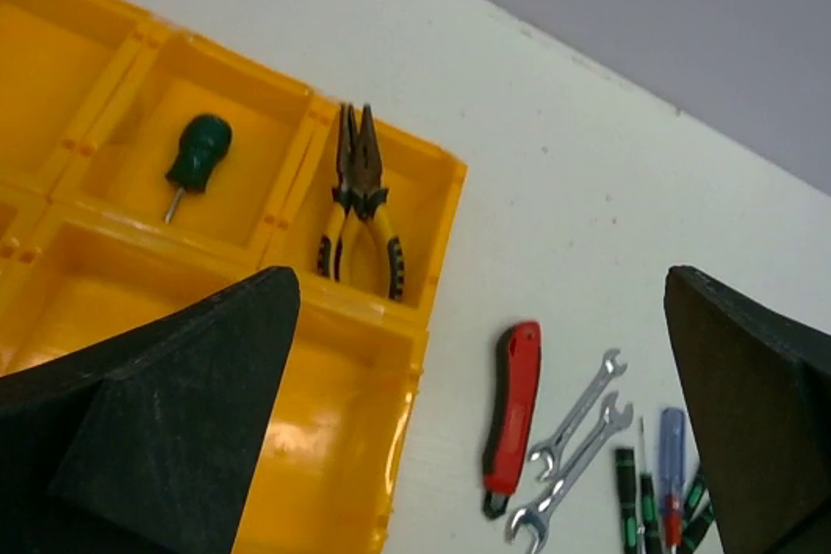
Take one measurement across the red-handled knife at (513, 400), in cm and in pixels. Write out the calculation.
Physical size ≈ 15.2 cm
Edge pixels: (500, 515), (522, 322)
Size in pixels = sqrt((522 - 500)^2 + (515 - 322)^2) = 194 px
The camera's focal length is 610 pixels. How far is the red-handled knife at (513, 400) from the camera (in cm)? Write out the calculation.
Distance = focal length * physical size / size in pixels = 610 * 15.2 / 194 = 47.8 cm
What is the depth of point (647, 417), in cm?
58.4
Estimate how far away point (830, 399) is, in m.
0.07
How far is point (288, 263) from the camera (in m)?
0.46
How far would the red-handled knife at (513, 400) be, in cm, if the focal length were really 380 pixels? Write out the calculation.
Distance = focal length * physical size / size in pixels = 380 * 15.2 / 194 = 29.8 cm
